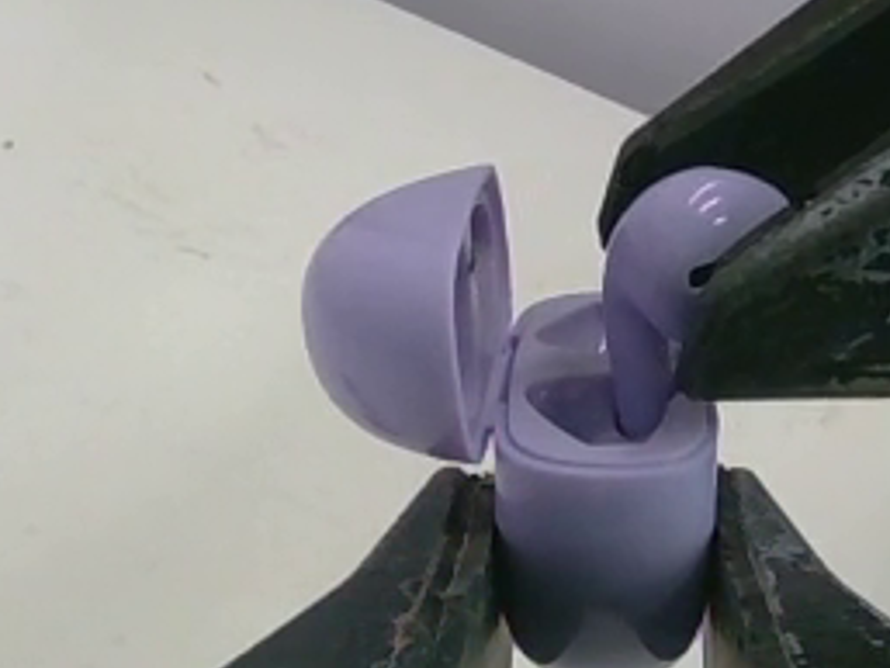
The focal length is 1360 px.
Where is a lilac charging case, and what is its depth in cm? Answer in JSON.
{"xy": [417, 347], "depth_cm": 11.7}
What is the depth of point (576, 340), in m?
0.124
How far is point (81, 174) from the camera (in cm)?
54.7
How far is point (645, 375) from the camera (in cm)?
12.1
